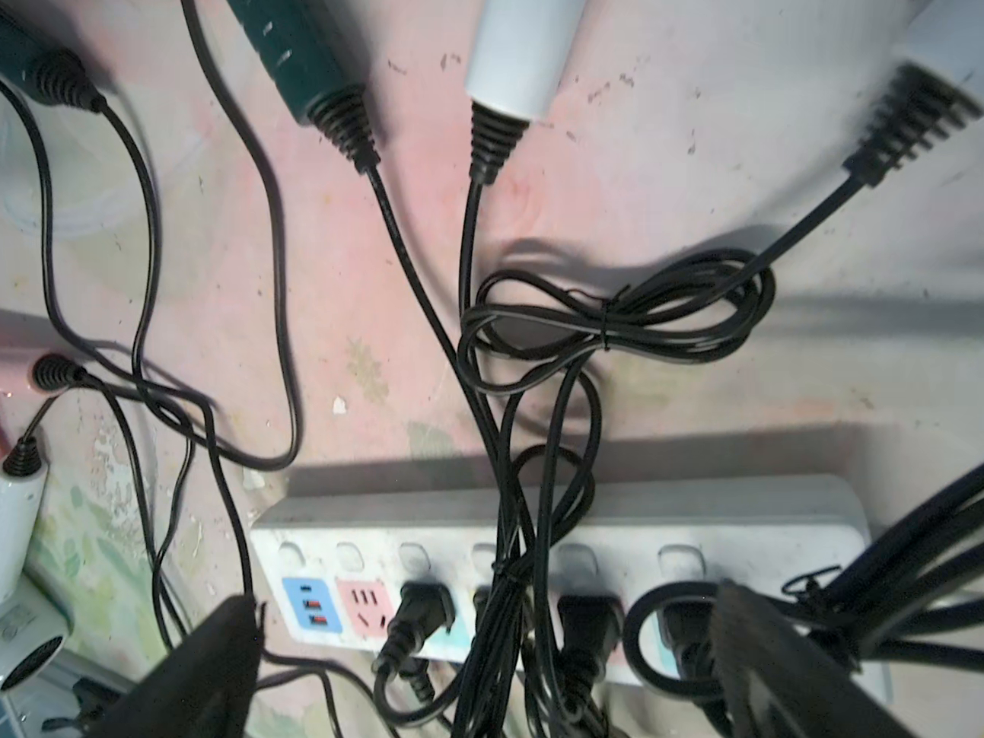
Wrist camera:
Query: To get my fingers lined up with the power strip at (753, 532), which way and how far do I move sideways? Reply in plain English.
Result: For the power strip at (753, 532): 0.10 m right.
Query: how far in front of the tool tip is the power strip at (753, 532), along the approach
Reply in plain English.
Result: About 0.07 m.
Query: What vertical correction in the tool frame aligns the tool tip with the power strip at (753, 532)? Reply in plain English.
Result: Shift 0.06 m down.
